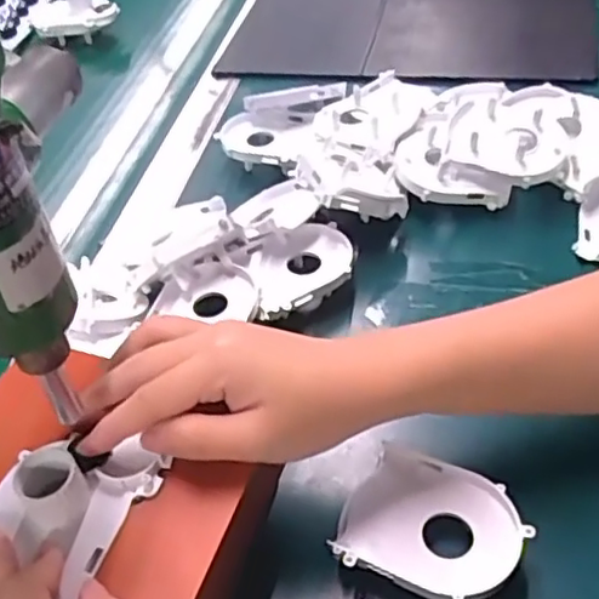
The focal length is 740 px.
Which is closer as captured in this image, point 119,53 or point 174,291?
point 174,291

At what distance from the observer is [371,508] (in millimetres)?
374

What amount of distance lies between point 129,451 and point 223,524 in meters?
0.057

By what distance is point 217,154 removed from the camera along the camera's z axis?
603 mm

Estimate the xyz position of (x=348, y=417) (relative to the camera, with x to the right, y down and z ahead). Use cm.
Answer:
(2.1, 5.2, 32.7)

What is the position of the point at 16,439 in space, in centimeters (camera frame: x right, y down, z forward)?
(-13.7, 6.8, 34.9)

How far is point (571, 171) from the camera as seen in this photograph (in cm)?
52.7

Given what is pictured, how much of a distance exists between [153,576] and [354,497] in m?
0.116

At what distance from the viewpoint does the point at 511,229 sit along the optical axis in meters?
0.536

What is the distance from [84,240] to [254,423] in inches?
13.16

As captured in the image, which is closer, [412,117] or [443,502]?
[443,502]

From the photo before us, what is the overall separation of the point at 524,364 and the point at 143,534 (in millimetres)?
190

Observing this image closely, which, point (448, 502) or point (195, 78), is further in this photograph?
point (195, 78)

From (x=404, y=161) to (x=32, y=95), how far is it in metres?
0.317

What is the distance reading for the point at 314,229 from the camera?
51.3 cm

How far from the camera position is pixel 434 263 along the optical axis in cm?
51.8

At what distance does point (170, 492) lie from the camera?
32.8cm

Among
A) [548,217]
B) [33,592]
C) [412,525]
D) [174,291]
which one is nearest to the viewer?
[33,592]

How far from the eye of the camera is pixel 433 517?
368 millimetres

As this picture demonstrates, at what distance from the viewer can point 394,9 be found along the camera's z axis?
76.0cm

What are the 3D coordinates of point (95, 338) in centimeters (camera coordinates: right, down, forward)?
(-13.0, 2.5, 46.1)

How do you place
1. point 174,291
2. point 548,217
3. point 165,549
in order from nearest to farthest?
point 165,549 → point 174,291 → point 548,217

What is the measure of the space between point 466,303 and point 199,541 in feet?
0.853
